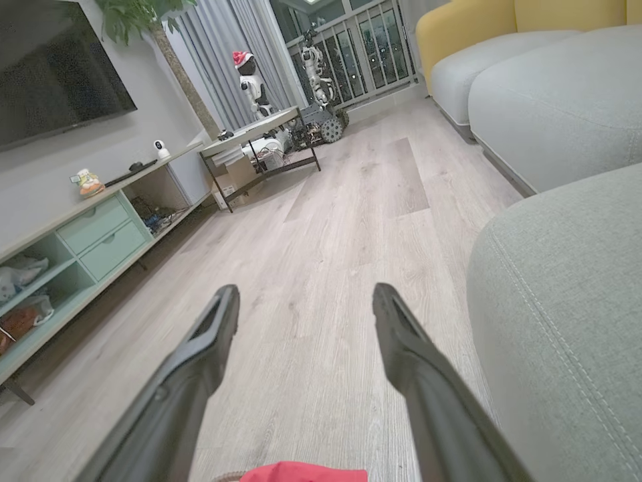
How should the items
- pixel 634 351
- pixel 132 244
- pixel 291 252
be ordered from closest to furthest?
pixel 634 351 < pixel 291 252 < pixel 132 244

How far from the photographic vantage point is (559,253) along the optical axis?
359 millimetres

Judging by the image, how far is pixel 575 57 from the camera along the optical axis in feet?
3.300

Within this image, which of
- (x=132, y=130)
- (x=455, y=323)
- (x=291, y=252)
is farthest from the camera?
(x=132, y=130)

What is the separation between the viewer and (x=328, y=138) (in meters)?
3.176

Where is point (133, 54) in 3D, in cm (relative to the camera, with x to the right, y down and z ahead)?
(-147.5, -146.8, 252.6)

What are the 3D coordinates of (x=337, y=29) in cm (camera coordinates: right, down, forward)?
(17.0, -218.6, 345.6)

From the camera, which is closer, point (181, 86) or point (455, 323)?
point (455, 323)

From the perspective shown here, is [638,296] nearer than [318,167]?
Yes

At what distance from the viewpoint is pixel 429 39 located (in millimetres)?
2460

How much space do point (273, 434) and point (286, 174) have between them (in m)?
2.245

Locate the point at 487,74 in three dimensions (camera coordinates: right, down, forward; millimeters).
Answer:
(655, -656, 1344)

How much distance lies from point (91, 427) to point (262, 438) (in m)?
0.617

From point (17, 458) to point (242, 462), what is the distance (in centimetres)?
84.3

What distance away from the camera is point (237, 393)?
2.781ft

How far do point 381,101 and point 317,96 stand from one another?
2.507 ft

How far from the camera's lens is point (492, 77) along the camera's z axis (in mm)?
1244

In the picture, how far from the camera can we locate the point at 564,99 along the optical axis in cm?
76.8

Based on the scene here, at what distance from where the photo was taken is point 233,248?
1.758 m

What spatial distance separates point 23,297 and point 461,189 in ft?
6.034

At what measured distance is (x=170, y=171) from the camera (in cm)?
212.4

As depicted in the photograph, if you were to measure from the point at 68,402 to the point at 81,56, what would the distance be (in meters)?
2.062

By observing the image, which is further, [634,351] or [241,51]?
[241,51]
